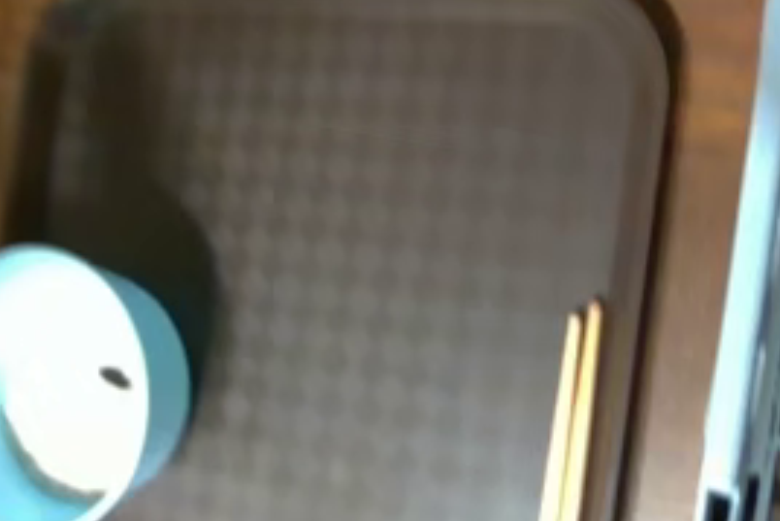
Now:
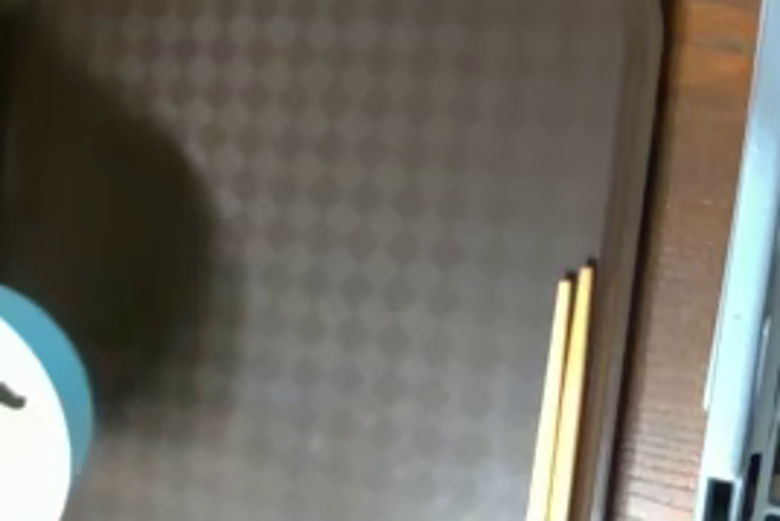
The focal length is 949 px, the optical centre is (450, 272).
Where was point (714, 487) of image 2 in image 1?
[713, 501]
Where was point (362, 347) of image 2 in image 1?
[382, 379]
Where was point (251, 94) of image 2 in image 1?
[285, 142]
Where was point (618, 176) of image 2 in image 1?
[626, 220]
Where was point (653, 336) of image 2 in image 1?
[658, 370]
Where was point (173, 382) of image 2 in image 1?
[200, 411]
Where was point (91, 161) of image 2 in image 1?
[130, 201]
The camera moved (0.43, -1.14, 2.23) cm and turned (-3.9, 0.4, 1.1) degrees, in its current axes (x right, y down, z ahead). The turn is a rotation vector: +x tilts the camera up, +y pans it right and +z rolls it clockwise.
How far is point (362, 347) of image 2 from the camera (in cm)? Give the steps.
Match in image 1: (382, 379)
Lens distortion: small
With the camera's turn undone = (382, 379) rotated by (3.9, -0.4, -1.1) degrees = (377, 315)
Shift in y = 315 − 347 = -32 px
Pixels from centre = 315 − 272 = 43 px
Depth = (focal length × move down − pixels from centre × move ahead) ÷ shift = (949 × (-1.14) − 43 × 2.23) ÷ (-32) = (-1081.86 − 95.89) ÷ (-32) = -1177.75 ÷ (-32) = 36.8 cm
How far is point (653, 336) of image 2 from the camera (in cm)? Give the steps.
Match in image 1: (658, 370)
Lens distortion: small
With the camera's turn undone = (658, 370) rotated by (3.9, -0.4, -1.1) degrees = (651, 301)
Shift in y = 301 − 336 = -35 px
Pixels from centre = 301 − 272 = 29 px
Depth = (focal length × move down − pixels from centre × move ahead) ÷ shift = (949 × (-1.14) − 29 × 2.23) ÷ (-35) = (-1081.86 − 64.67) ÷ (-35) = -1146.53 ÷ (-35) = 32.8 cm
